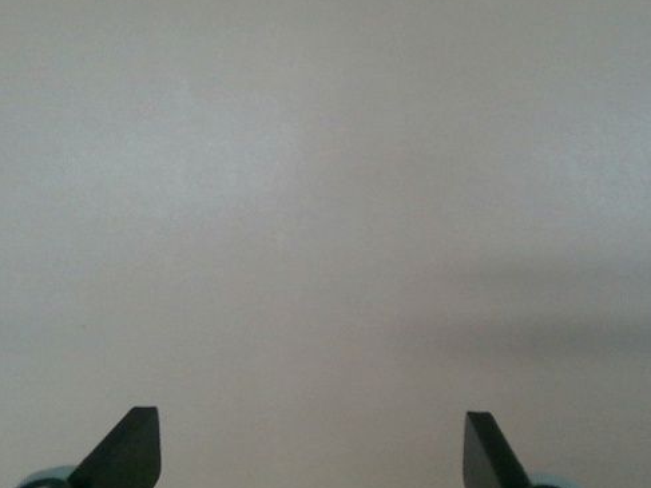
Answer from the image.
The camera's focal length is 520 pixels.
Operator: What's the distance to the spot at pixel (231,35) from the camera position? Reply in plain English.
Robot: It's about 23.9 inches away.
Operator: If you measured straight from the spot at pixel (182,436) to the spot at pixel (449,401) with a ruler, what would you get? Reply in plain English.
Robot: They're about 13.0 inches apart.
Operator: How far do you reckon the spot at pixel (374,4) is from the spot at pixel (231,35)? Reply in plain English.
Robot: Around 6.7 inches, point to point.
